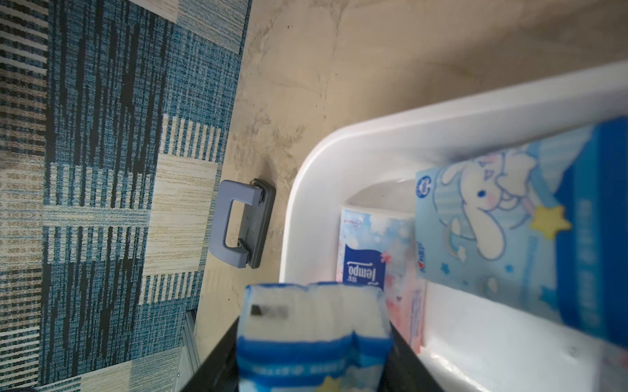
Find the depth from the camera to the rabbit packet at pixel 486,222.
Approx. 0.087 m.
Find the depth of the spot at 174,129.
Approx. 0.444 m.
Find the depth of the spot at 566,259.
Approx. 0.064 m.
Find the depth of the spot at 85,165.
Approx. 0.387 m.
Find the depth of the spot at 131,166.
Approx. 0.423 m.
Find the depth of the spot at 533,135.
Approx. 0.082 m.
